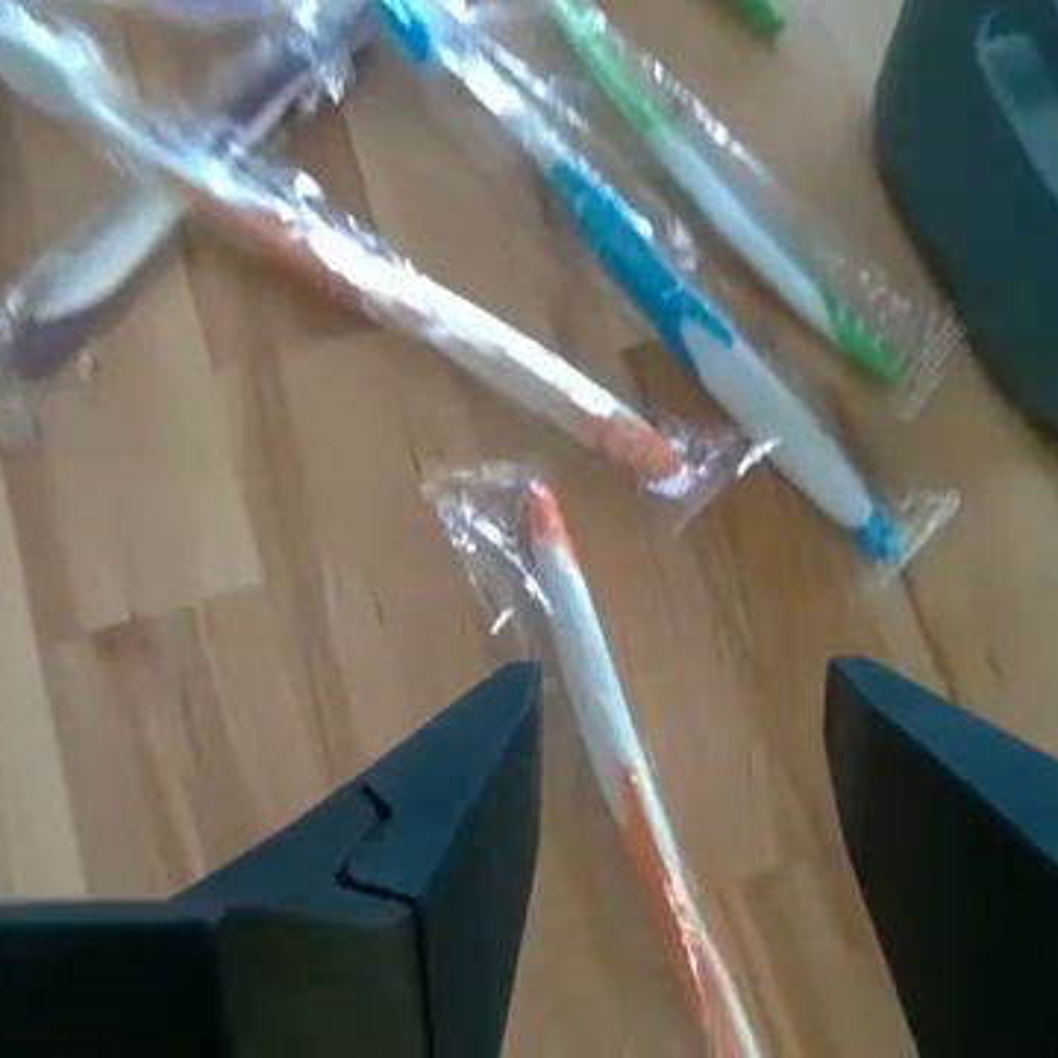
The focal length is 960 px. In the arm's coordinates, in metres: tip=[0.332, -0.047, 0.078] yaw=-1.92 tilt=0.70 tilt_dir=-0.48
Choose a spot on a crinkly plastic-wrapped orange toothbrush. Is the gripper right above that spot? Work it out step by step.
Crinkly plastic-wrapped orange toothbrush: pixel (606, 724)
Where the gripper would land: (617, 766)
Gap right in the picture: about -0.003 m
Gap up in the picture: about 0.008 m
Picture right, in the arm's axes = (cos(yaw), sin(yaw)) = (cos(-1.92), sin(-1.92)) = (-0.342, -0.940)
Picture up, in the arm's axes = (-sin(yaw), cos(yaw)) = (0.940, -0.342)
Move = gap right * picture right + gap up * picture up = -0.003 * (-0.342, -0.940) + 0.008 * (0.940, -0.342) = (0.009, 0.000) m
Goal = tip + move = (0.332, -0.047) + (0.009, 0.000) = (0.341, -0.047) m
Length of the move = sqrt(0.009^2 + 0.000^2) = 0.009 m
Lined up (within 0.02 m)? 0.009 < 0.02, so yes
